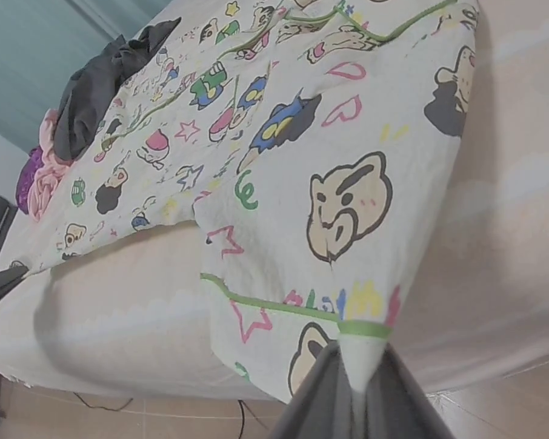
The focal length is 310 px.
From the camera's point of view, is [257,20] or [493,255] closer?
[493,255]

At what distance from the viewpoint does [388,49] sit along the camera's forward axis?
0.482 ft

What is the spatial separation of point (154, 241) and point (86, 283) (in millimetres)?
128

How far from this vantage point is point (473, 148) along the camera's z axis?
11.2 cm

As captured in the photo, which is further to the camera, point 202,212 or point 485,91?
point 202,212

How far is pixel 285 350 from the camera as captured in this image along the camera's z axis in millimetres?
113

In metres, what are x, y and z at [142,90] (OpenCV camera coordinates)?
(-0.236, -0.213, 0.511)

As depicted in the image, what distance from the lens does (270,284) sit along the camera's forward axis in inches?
4.93

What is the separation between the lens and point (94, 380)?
0.364 metres

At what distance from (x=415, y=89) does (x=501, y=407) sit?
491mm

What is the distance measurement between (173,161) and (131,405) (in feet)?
3.073

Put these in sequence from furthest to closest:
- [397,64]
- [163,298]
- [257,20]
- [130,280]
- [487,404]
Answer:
[487,404] > [257,20] > [130,280] > [163,298] > [397,64]

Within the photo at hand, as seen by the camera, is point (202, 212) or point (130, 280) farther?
point (130, 280)

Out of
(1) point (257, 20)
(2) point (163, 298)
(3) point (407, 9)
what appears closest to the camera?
(3) point (407, 9)

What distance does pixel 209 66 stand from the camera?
340 mm

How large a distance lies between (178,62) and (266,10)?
0.202m

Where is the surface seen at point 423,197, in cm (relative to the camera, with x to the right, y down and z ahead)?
(4.5, -0.6, 8.7)

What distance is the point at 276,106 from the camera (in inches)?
7.11

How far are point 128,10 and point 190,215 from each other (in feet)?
6.248

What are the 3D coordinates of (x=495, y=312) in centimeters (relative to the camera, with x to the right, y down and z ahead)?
(9.7, 4.5, 11.7)

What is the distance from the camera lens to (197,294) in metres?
0.190

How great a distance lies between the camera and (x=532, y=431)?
0.304 m

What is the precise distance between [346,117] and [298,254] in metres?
0.062
